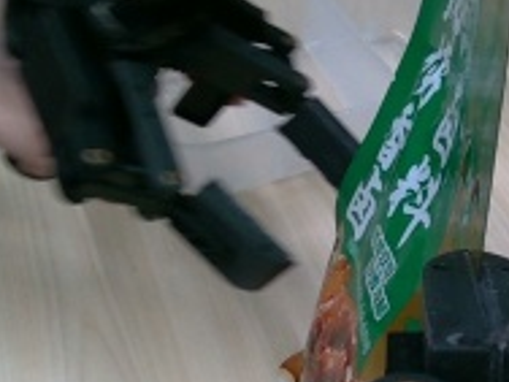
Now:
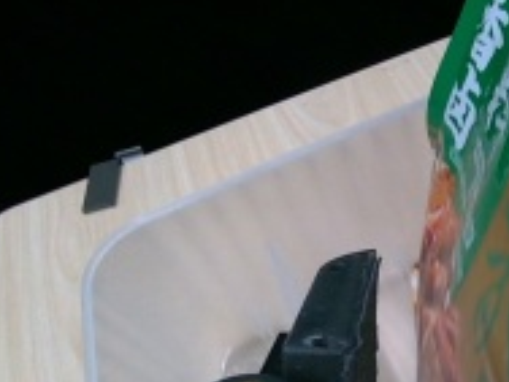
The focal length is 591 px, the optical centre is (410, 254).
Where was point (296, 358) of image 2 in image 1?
on the gripper
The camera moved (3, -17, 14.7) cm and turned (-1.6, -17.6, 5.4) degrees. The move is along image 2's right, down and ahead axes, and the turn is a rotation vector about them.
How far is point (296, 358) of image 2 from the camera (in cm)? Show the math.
In image 1: it moves with the camera, so can't triangulate
Depth by eye ≈ 7.2 cm
